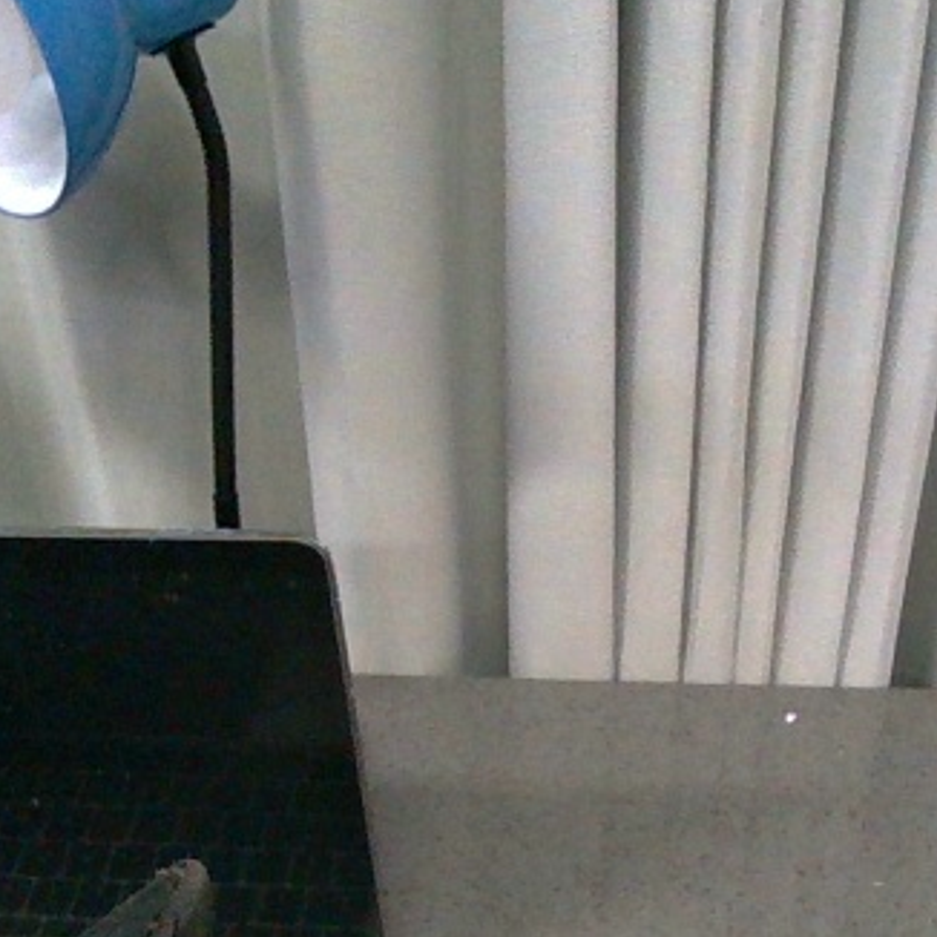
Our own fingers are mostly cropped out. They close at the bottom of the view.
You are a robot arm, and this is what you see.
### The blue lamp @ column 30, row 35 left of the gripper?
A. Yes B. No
A

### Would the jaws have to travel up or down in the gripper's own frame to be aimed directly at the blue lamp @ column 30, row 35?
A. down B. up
B

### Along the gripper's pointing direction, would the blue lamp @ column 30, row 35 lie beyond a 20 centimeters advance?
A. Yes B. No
A

